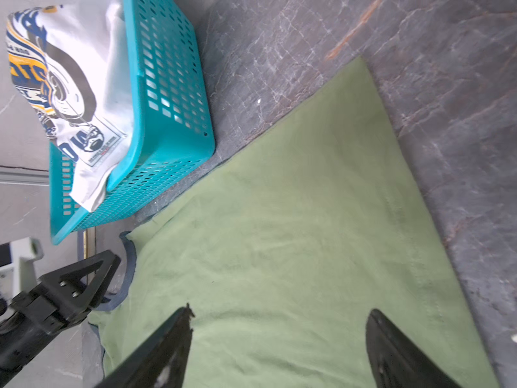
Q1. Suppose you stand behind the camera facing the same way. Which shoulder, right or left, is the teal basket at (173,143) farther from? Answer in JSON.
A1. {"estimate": "right"}

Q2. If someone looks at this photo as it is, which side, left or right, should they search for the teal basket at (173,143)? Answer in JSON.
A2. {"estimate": "left"}

